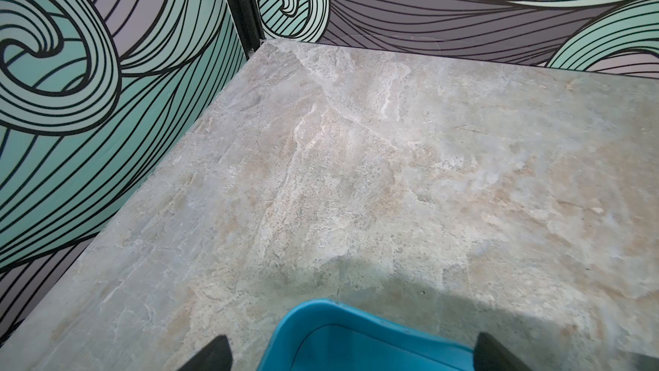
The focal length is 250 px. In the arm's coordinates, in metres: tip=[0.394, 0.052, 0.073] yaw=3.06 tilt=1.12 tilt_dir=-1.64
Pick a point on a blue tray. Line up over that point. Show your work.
Blue tray: pixel (343, 363)
Spot straight below the gripper: (353, 367)
Error right in the picture ≈ -0.005 m
Error up in the picture ≈ 0.002 m
Picture right, in the arm's axes = (cos(yaw), sin(yaw)) = (cos(3.06), sin(3.06)) = (-0.997, 0.082)
Picture up, in the arm's axes = (-sin(yaw), cos(yaw)) = (-0.082, -0.997)
Move = error right × picture right + error up × picture up = -0.005 × (-0.997, 0.082) + 0.002 × (-0.082, -0.997) = (0.005, -0.002) m
New position = tip + move = (0.394, 0.052) + (0.005, -0.002) = (0.399, 0.050) m
Length of the move = √(0.005² + (-0.002)²) = 0.005 m
Lined up already (within 0.02 m)? 0.005 < 0.02, so yes
